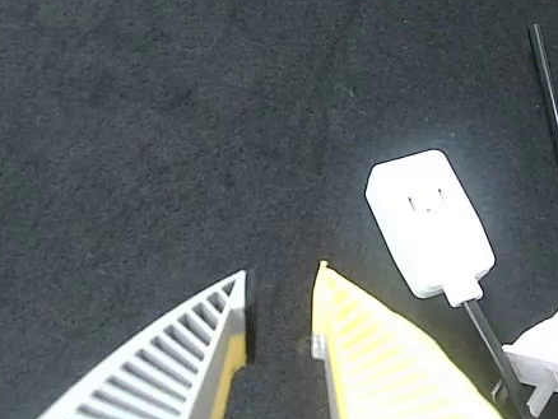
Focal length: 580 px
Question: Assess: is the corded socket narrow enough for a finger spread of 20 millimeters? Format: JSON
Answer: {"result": false}

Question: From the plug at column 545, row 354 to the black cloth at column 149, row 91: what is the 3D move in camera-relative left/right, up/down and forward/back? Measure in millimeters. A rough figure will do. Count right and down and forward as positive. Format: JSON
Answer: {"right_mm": -141, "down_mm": -96, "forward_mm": 67}

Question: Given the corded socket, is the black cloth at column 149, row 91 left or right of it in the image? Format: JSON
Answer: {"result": "left"}

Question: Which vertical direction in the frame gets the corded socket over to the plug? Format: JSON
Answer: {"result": "down"}

